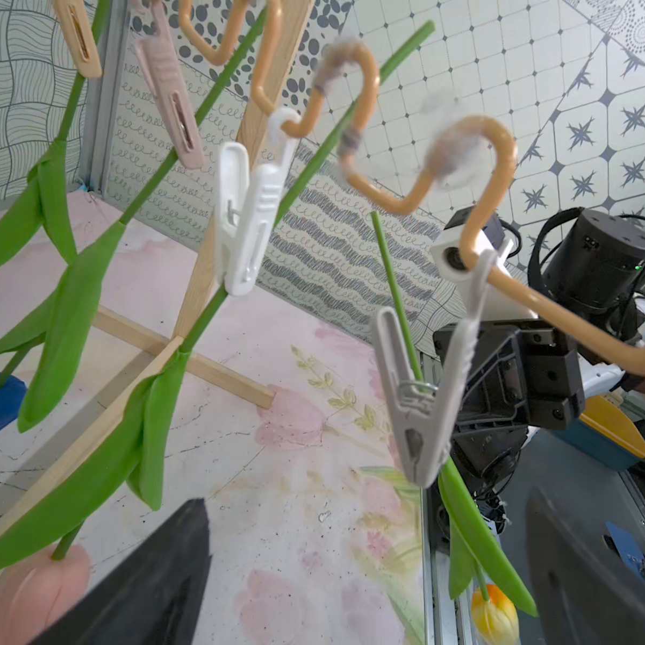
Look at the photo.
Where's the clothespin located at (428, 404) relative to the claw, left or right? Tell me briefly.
Should be right.
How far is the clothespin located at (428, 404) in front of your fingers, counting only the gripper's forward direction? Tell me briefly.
Still 2.5cm.
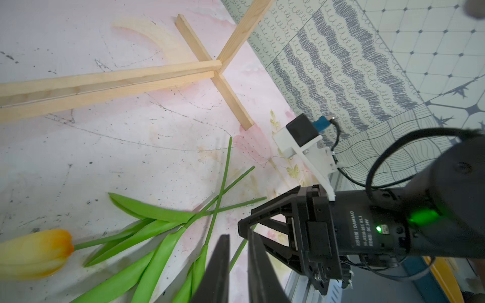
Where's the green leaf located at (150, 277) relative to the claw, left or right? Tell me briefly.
Should be left.
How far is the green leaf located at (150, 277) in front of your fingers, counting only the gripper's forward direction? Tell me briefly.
Still 3.9cm.
